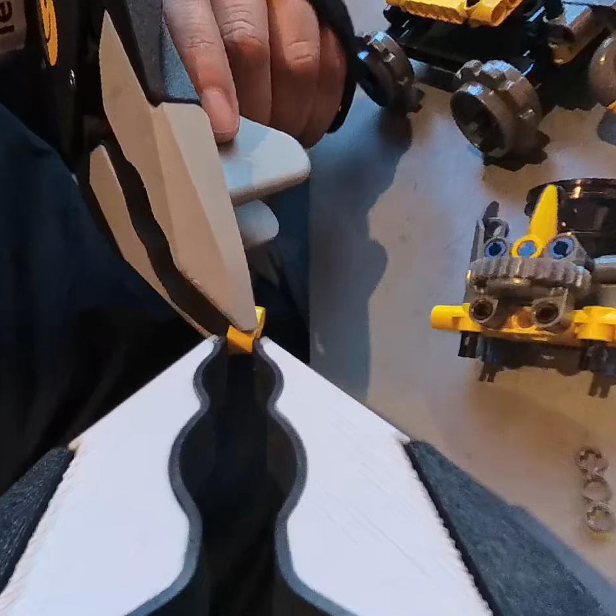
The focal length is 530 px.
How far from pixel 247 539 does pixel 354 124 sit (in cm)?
22.9

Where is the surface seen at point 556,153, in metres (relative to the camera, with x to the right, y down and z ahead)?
(0.090, -0.054, 0.224)

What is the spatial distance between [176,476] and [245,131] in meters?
0.131

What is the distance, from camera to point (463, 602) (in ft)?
0.217

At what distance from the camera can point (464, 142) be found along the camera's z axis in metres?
0.255

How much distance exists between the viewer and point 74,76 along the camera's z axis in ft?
0.616

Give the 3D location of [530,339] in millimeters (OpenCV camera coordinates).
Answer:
(69, 12, 178)

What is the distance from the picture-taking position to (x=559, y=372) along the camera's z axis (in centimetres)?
17.3

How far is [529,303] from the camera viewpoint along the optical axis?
155 mm

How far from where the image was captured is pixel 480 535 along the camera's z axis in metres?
0.077

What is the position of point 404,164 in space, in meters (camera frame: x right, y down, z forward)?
(0.042, -0.063, 0.271)

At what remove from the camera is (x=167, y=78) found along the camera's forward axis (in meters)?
0.153

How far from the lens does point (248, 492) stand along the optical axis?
0.852ft

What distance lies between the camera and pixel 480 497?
86 mm
